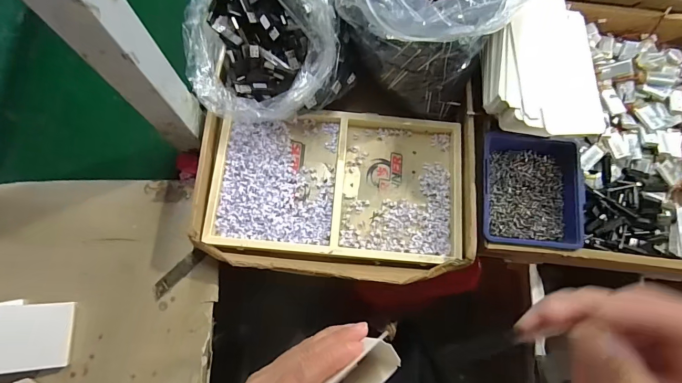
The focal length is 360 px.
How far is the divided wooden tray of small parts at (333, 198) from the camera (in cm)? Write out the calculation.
Edges: (195, 189), (476, 203)
Physical size: about 36.2 cm
Size in pixels = sqrt((476 - 195)^2 + (203 - 189)^2) = 281 px
Distance from the camera = focal length * physical size / size in pixels = 360 * 36.2 / 281 = 46.4 cm
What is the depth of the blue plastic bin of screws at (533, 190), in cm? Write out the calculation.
Edges: (533, 136), (533, 247)
Physical size: about 14.2 cm
Size in pixels = 247 - 136 = 111 px
Distance from the camera = focal length * physical size / size in pixels = 360 * 14.2 / 111 = 46.1 cm
